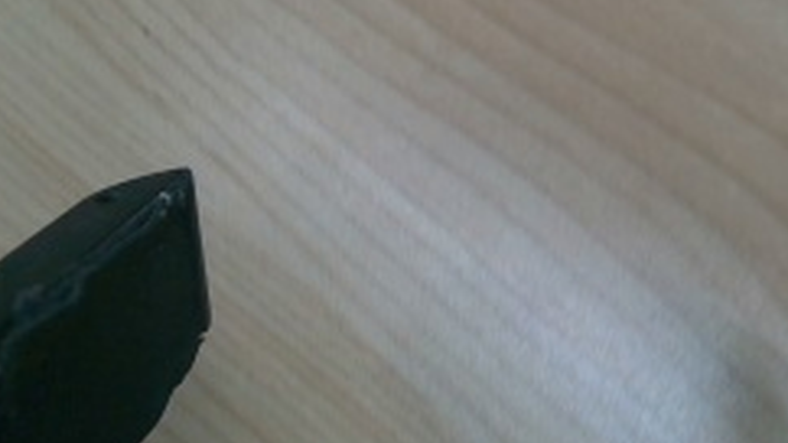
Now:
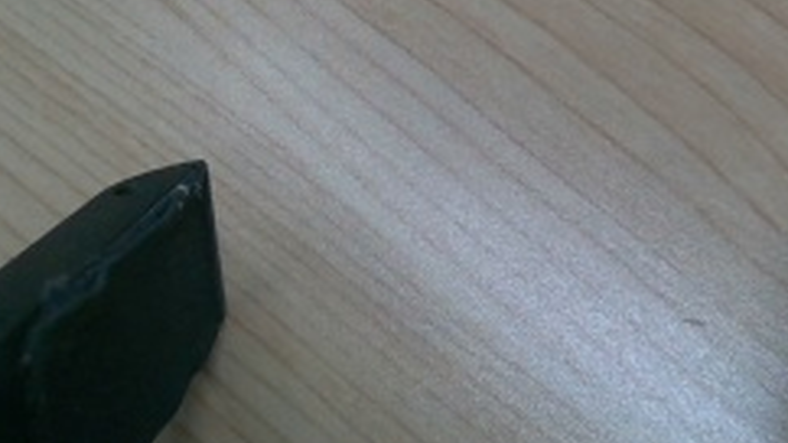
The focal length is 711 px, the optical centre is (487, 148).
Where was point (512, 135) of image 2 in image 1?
[518, 291]
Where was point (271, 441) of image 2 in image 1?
out of view
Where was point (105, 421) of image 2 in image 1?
on the gripper
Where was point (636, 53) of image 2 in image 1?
[624, 216]
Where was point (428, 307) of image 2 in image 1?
out of view
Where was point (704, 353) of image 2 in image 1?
out of view
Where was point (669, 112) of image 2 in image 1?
[652, 271]
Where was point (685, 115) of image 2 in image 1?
[665, 274]
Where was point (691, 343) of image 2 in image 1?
out of view
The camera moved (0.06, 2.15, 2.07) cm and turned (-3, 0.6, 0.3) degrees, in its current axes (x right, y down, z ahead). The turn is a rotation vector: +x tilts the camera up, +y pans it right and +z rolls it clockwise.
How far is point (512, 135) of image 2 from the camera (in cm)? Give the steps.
In image 1: (518, 291)
Lens distortion: small
Without the rotation = (518, 291) rotated by (3, -0.6, -0.3) degrees = (511, 252)
Disparity in y = 252 − 135 = 117 px
Pixels from centre = 252 − 148 = 104 px
Depth = (focal length × move down − pixels from centre × move ahead) ÷ disparity = (711 × 2.15 − 104 × 2.07) ÷ 117 = (1528.65 − 215.28) ÷ 117 = 1313.37 ÷ 117 = 11.2 cm
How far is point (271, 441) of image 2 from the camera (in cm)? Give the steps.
In image 1: out of view, so can't triangulate
Estimated depth ≈ 9.2 cm
